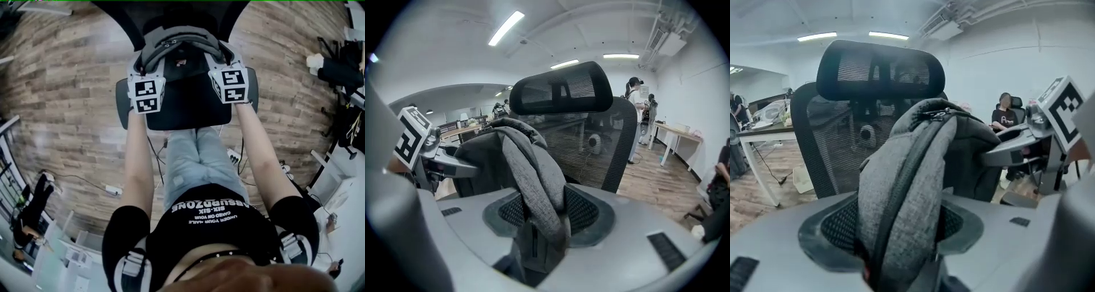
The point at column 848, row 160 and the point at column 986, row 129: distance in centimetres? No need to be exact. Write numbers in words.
Twenty-nine centimetres.
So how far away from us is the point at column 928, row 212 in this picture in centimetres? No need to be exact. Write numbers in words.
Eight centimetres.
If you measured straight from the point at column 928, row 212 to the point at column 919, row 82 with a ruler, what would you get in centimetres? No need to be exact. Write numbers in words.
Thirty-three centimetres.
